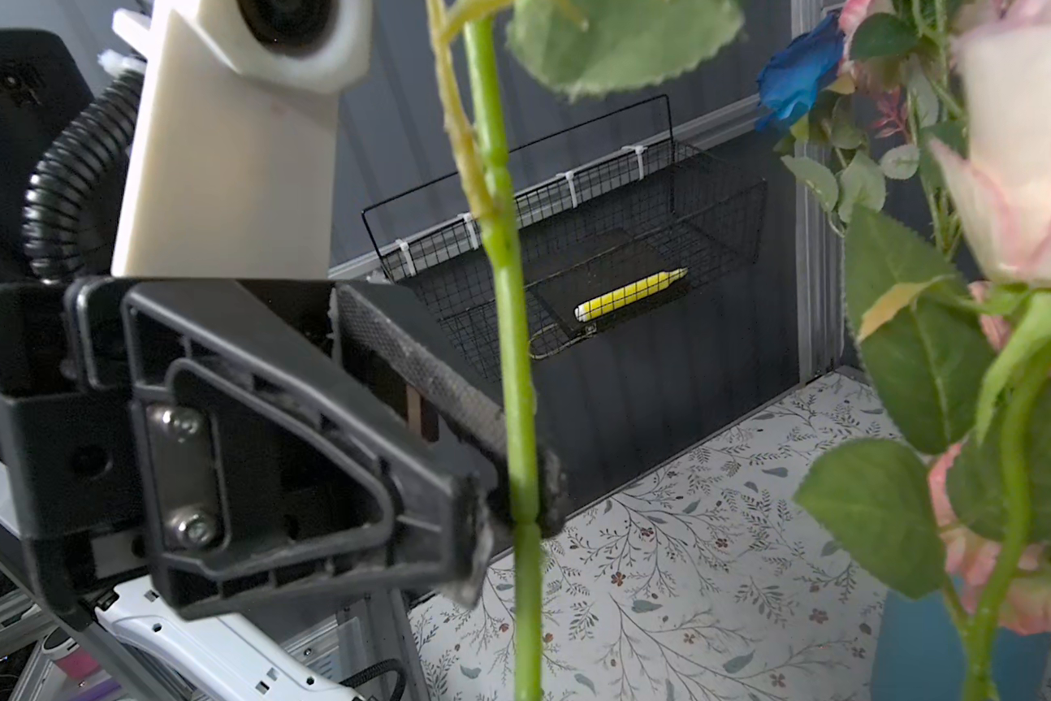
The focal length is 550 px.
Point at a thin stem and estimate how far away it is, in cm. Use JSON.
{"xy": [1021, 405], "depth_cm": 12.4}
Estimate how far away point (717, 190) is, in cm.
69.7
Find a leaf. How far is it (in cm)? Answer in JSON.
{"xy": [863, 493], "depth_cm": 12.4}
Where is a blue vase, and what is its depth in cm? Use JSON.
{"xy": [901, 679], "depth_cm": 38.8}
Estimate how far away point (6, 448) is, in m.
0.108
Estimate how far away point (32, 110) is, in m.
0.146
